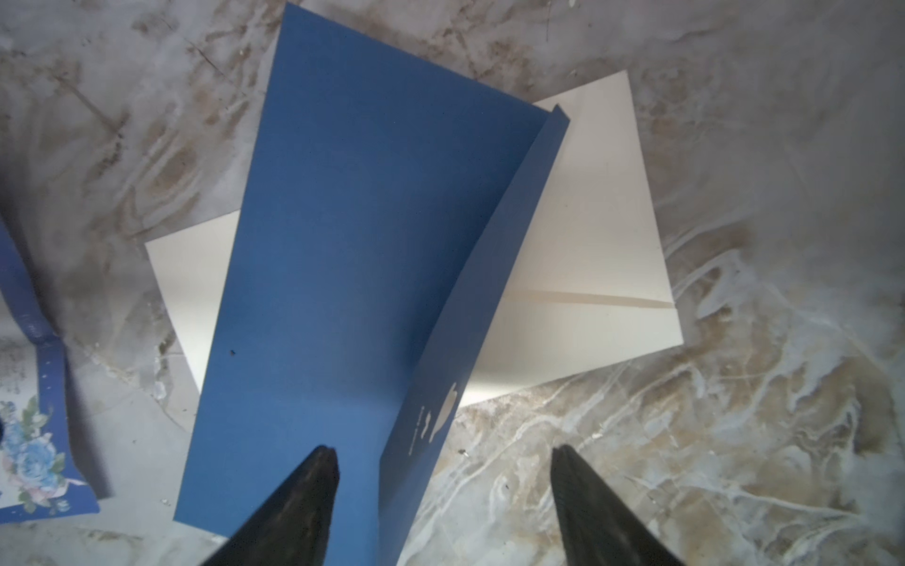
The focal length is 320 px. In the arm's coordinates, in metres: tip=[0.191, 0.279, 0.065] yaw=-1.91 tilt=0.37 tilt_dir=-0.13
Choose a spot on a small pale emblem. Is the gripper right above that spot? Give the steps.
Small pale emblem: at (443, 411)
Where the gripper would land: (454, 409)
Error right in the image ≈ -0.003 m
Error up in the image ≈ 0.001 m
Image right, in the arm's axes = (cos(yaw), sin(yaw)) = (cos(-1.91), sin(-1.91)) = (-0.333, -0.943)
Image up, in the arm's axes = (-sin(yaw), cos(yaw)) = (0.943, -0.333)
Move = error right × image right + error up × image up = -0.003 × (-0.333, -0.943) + 0.001 × (0.943, -0.333) = (0.002, 0.002) m
Target = tip + move = (0.191, 0.279) + (0.002, 0.002) = (0.193, 0.281) m
Length of the move = √(0.002² + 0.002²) = 0.003 m
Lined up (within 0.02 m)? 0.003 < 0.02, so yes
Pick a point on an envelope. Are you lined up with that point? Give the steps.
Envelope: at (352, 245)
Where the gripper would land: (454, 409)
Error right in the image ≈ -0.043 m
Error up in the image ≈ 0.060 m
Image right, in the arm's axes = (cos(yaw), sin(yaw)) = (cos(-1.91), sin(-1.91)) = (-0.333, -0.943)
Image up, in the arm's axes = (-sin(yaw), cos(yaw)) = (0.943, -0.333)
Move = error right × image right + error up × image up = -0.043 × (-0.333, -0.943) + 0.060 × (0.943, -0.333) = (0.071, 0.021) m
Target = tip + move = (0.191, 0.279) + (0.071, 0.021) = (0.262, 0.300) m
Length of the move = √(0.071² + 0.021²) = 0.074 m
Lined up (within 0.02 m)? 0.074 ≥ 0.02, so no
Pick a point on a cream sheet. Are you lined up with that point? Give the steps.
Cream sheet: at (587, 245)
Where the gripper would land: (454, 409)
Error right in the image ≈ 0.055 m
Error up in the image ≈ 0.061 m
Image right, in the arm's axes = (cos(yaw), sin(yaw)) = (cos(-1.91), sin(-1.91)) = (-0.333, -0.943)
Image up, in the arm's axes = (-sin(yaw), cos(yaw)) = (0.943, -0.333)
Move = error right × image right + error up × image up = 0.055 × (-0.333, -0.943) + 0.061 × (0.943, -0.333) = (0.039, -0.072) m
Target = tip + move = (0.191, 0.279) + (0.039, -0.072) = (0.230, 0.207) m
Length of the move = √(0.039² + (-0.072)²) = 0.082 m
Lined up (within 0.02 m)? 0.082 ≥ 0.02, so no
